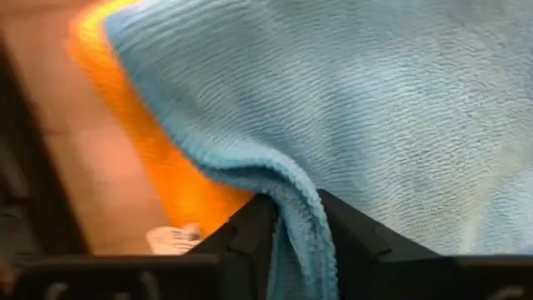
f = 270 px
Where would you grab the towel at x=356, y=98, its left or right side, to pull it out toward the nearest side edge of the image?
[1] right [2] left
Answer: 1
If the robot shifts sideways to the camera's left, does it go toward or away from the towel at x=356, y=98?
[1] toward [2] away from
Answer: 2
